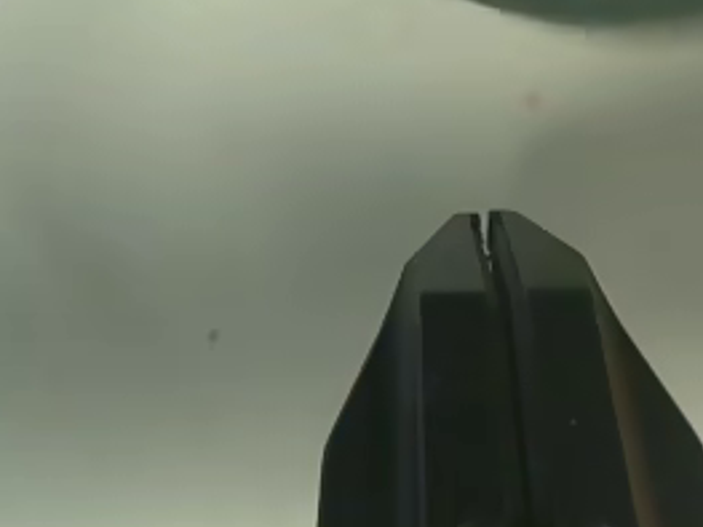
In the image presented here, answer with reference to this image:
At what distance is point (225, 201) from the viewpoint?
0.505ft

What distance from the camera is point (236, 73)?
0.485 feet

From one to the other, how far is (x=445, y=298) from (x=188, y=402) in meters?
0.071

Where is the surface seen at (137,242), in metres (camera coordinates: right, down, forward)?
(-0.031, -0.003, 0.156)

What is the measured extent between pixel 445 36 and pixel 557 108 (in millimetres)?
20

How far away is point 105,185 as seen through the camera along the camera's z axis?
15.3 cm

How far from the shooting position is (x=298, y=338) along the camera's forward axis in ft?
0.528

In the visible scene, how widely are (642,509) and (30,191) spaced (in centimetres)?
10.2

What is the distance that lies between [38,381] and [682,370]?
0.324ft

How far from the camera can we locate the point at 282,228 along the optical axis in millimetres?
156

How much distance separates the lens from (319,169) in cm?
15.3

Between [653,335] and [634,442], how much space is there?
0.077m

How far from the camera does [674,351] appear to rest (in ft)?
0.534

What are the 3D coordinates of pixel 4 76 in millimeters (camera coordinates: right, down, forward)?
(-48, -26, 147)

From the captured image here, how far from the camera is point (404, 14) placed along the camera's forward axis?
0.478ft

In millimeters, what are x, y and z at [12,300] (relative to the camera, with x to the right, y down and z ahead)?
(-50, 5, 159)

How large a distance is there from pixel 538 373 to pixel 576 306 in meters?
0.011

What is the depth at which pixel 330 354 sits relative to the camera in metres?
0.162
